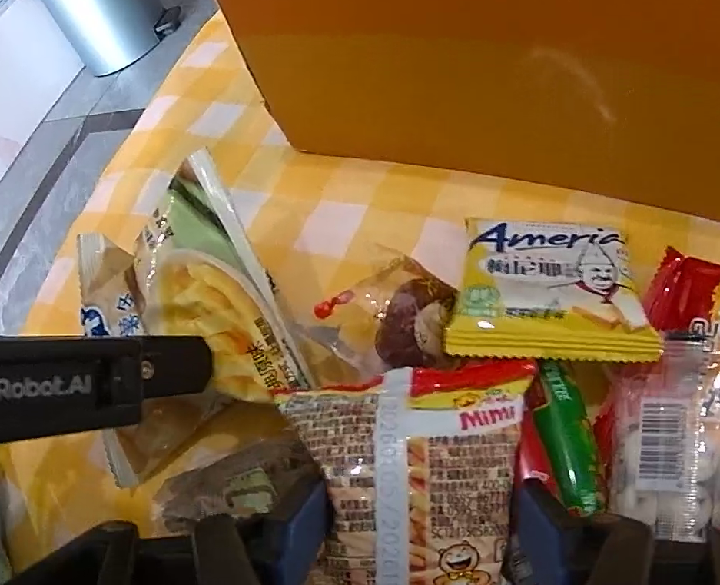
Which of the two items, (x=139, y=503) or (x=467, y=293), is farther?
(x=139, y=503)

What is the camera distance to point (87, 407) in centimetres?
11.6

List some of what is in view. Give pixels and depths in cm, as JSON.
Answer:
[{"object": "Mimi packet", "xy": [419, 490], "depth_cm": 14.6}]

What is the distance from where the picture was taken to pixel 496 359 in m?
0.174

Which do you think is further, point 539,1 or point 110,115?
point 110,115

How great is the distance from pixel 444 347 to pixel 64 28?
1419 mm

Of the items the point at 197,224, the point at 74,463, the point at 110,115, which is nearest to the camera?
the point at 197,224

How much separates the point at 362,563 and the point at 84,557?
0.280 feet

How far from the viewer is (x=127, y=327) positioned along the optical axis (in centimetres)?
18.3

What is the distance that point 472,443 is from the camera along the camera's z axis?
149mm

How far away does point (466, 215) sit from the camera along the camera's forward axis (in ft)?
0.815

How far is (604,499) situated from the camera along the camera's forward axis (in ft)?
0.522

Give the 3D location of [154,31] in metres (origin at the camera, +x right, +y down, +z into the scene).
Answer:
(-0.518, -0.650, 1.259)

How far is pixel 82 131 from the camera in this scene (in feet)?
3.844

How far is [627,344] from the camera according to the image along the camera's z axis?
0.541 ft

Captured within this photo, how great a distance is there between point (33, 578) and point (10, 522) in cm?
22.3

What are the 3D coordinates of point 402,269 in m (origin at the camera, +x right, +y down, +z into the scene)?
(0.015, -0.008, 0.203)

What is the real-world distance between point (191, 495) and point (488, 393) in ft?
0.341
